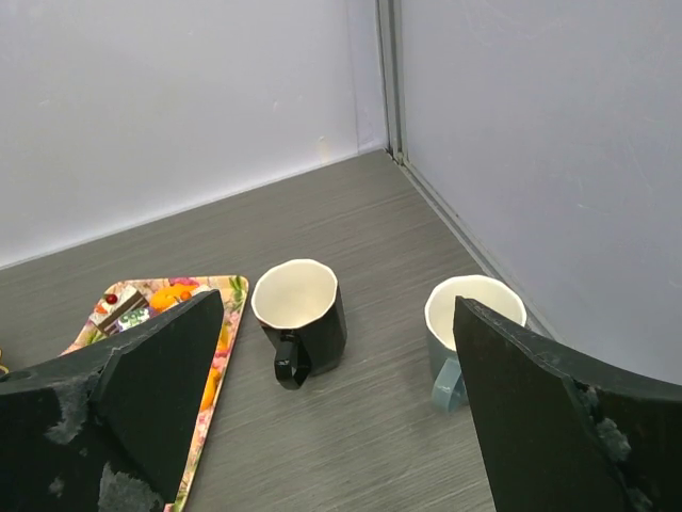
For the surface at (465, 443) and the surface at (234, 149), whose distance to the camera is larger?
The surface at (234, 149)
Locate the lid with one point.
Not visible
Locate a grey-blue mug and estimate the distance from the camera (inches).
(440, 355), 13.6 inches
